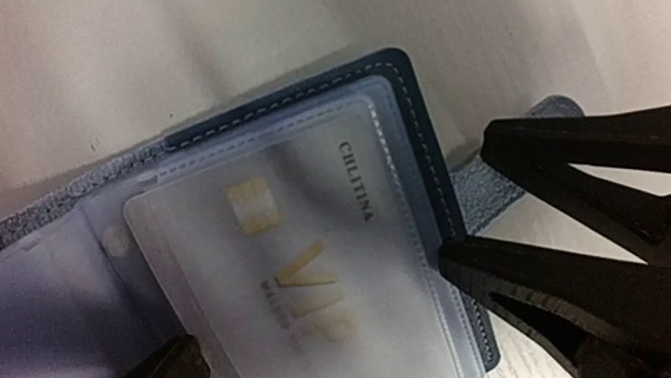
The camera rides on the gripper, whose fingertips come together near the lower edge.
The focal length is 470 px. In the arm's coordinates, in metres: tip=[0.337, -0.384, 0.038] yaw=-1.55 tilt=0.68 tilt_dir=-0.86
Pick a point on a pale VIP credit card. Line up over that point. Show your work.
Pale VIP credit card: pixel (282, 251)
Going straight down, the gripper lands at: (352, 339)
Error right in the image ≈ -0.016 m
Error up in the image ≈ 0.025 m
Image right, in the arm's axes = (cos(yaw), sin(yaw)) = (cos(-1.55), sin(-1.55)) = (0.021, -1.000)
Image up, in the arm's axes = (-sin(yaw), cos(yaw)) = (1.000, 0.021)
Move = error right * image right + error up * image up = -0.016 * (0.021, -1.000) + 0.025 * (1.000, 0.021) = (0.025, 0.017) m
New position = tip + move = (0.337, -0.384) + (0.025, 0.017) = (0.362, -0.367) m
Length of the move = sqrt(0.025^2 + 0.017^2) = 0.030 m
Lined up to begin with (within 0.02 m)? 0.030 >= 0.02, so no
